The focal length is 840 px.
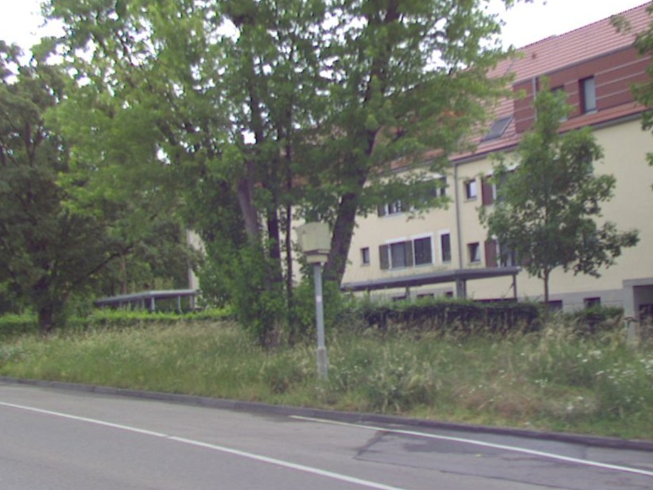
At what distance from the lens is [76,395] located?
18.0m

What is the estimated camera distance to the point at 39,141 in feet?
99.9

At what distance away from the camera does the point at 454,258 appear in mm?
38621

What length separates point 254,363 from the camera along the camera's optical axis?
16.8 metres

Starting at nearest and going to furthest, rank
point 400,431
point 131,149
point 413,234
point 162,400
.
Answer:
point 400,431
point 162,400
point 131,149
point 413,234

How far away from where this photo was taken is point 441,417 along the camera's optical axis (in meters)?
11.2

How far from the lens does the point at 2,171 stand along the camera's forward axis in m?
32.1

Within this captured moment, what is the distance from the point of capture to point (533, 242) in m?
26.8

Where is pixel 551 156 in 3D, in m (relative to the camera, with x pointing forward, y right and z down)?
(25.22, 6.74, -2.55)

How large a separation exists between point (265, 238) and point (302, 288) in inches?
53.3

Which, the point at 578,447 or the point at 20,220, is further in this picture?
the point at 20,220

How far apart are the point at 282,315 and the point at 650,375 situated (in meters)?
9.59

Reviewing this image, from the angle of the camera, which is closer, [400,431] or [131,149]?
[400,431]

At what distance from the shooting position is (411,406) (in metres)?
12.3

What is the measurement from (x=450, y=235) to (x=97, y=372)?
23345 millimetres

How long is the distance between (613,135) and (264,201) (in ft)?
61.4

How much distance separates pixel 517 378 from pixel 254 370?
4.84 metres

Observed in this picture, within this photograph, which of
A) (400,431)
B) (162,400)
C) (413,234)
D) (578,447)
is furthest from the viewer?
(413,234)

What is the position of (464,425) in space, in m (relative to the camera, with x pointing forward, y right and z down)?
(10.69, 1.79, 2.26)

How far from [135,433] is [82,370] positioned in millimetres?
8199

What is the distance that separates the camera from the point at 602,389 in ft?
34.7

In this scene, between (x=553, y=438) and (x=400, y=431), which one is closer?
(x=553, y=438)

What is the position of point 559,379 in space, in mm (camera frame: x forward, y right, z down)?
(12164, 3421, 1914)
